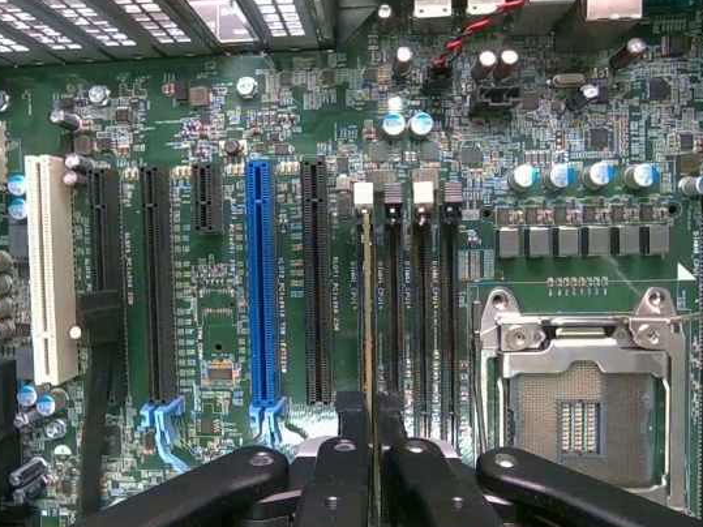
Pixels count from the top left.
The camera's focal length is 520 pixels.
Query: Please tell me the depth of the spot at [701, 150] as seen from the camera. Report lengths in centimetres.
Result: 18.8 cm
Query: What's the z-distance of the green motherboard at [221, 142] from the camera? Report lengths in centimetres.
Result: 19.6 cm
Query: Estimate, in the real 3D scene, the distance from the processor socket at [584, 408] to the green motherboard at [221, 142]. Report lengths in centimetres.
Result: 17.0 cm
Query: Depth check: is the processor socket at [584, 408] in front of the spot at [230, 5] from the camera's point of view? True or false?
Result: False
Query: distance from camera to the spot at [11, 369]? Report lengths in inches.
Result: 7.9 in
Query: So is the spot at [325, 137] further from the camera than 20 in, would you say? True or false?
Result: False
